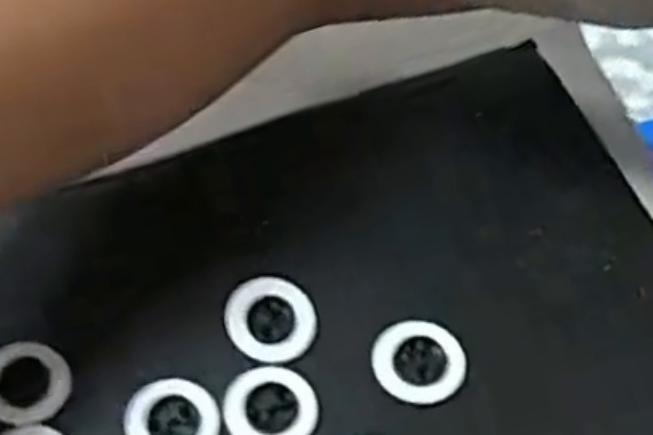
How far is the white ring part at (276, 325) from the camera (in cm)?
30.7
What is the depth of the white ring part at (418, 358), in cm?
30.0
